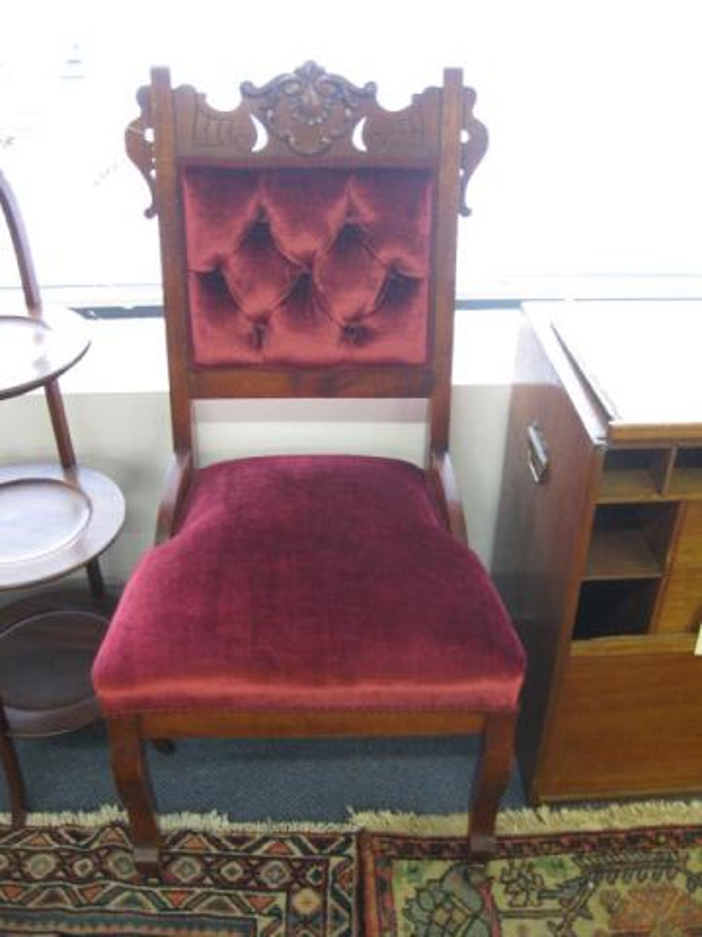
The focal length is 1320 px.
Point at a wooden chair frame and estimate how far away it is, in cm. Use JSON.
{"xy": [307, 145], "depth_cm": 169.0}
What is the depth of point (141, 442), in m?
2.02
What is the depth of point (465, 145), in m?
1.70
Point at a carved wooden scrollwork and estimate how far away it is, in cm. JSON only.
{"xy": [309, 108], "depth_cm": 167.4}
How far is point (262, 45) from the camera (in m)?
1.93
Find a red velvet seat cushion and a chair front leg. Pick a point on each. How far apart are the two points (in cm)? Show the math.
Red velvet seat cushion: pixel (309, 598), depth ≈ 157.4 cm
Chair front leg: pixel (135, 791), depth ≈ 164.8 cm
Gap in the image plane ≈ 33.1 cm
Depth gap = 164.8 − 157.4 = 7.4 cm
Total distance = √(gap in the image plane² + depth gap²) = √(33.1² + 7.4²) = 33.9 cm
